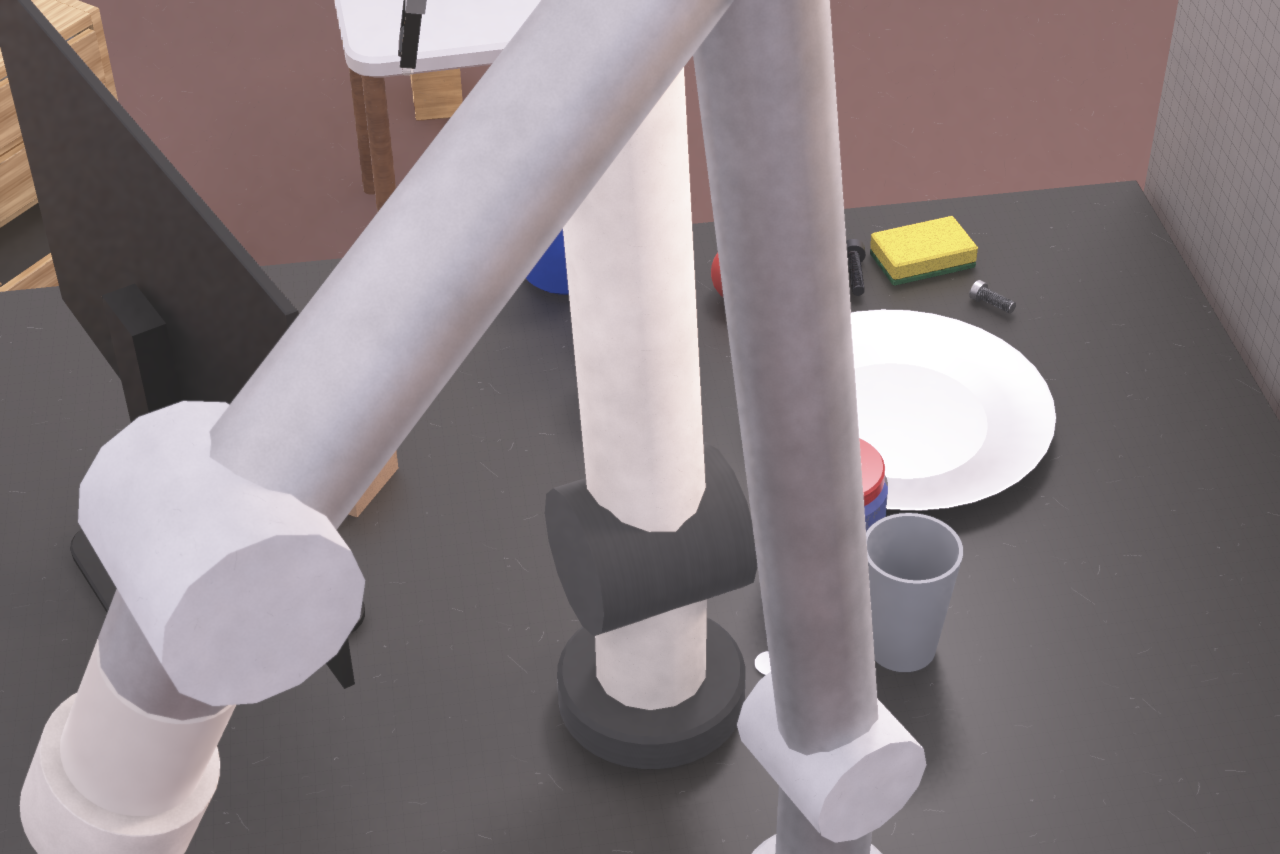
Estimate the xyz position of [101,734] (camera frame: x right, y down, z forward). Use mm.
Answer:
(-216, 123, 822)

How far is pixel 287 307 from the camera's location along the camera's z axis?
1168 mm

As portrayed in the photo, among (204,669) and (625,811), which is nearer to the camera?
(204,669)

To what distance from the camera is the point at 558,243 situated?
1.846 meters

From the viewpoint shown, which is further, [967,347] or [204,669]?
[967,347]

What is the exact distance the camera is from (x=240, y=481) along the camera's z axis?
0.749 m

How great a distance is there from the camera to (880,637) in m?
1.520

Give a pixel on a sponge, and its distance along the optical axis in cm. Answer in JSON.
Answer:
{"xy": [923, 250], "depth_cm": 189.6}

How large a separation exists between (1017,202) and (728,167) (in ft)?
3.725

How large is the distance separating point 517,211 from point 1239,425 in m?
1.119

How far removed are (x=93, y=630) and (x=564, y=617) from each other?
0.362 metres

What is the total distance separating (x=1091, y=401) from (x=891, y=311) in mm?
195

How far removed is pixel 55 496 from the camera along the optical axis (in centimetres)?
169.2

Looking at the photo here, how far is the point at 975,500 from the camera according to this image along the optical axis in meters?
1.647

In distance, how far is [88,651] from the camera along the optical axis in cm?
156.1

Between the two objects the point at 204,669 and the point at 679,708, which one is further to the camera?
the point at 679,708

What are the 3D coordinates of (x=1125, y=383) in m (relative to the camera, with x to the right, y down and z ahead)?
(0.423, -0.038, 1.787)

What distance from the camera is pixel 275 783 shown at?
146.3 cm
